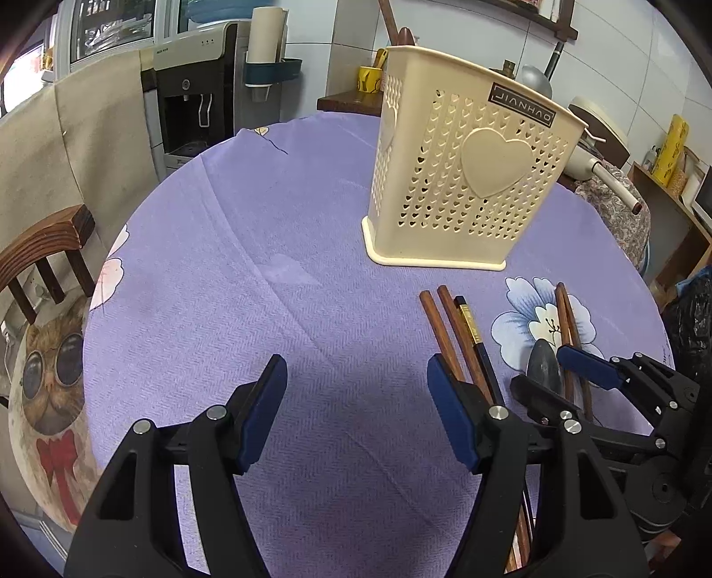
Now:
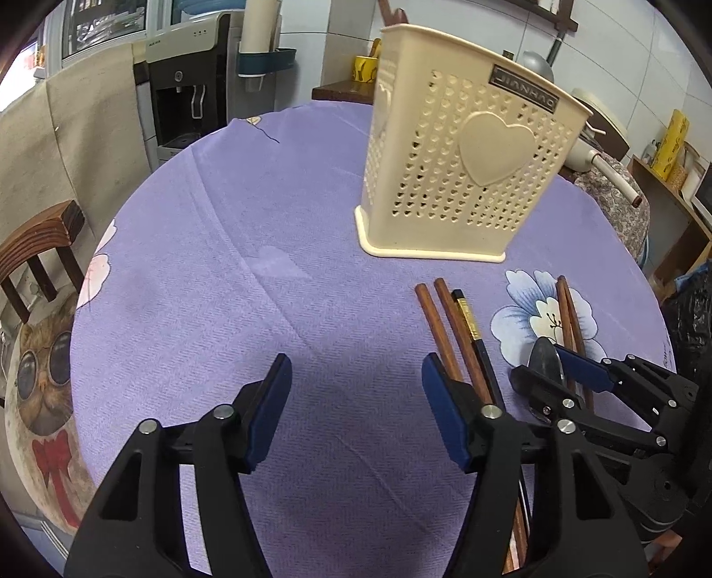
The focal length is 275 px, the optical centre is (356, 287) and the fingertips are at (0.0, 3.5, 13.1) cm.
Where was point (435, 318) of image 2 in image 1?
[438, 323]
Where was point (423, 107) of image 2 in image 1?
[428, 125]
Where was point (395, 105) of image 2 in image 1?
[401, 123]
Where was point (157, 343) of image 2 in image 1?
[172, 345]
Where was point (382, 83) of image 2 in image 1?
[389, 100]
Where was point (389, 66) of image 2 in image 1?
[395, 85]
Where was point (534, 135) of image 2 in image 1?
[532, 149]
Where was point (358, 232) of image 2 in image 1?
[365, 241]
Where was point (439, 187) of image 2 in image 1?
[442, 199]
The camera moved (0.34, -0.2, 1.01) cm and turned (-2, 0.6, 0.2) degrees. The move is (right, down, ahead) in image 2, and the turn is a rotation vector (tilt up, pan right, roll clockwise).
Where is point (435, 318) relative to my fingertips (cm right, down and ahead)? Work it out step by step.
In image 1: (438, 323)
Lens distortion: small
Without the rotation = (438, 323) rotated by (2, -0.6, -0.2) degrees = (435, 313)
Disparity in y = 313 - 318 = -5 px, too small to triangulate
Estimated depth ~ 16.4 cm
Right of the camera ~ 4.9 cm
Down from the camera ~ 1.9 cm
From the fingertips = (right, down, depth) - fingertips = (4.9, 1.9, 16.4) - (0.0, 3.5, 13.1) = (4.9, -1.6, 3.3) cm
Between the fingers? no
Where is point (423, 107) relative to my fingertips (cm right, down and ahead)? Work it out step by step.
In image 1: (428, 125)
Lens distortion: too large to triangulate
Estimated depth ~ 11.5 cm
Right of the camera ~ 3.4 cm
Down from the camera ~ -9.2 cm
From the fingertips = (right, down, depth) - fingertips = (3.4, -9.2, 11.5) - (0.0, 3.5, 13.1) = (3.4, -12.7, -1.6) cm
Between the fingers? no
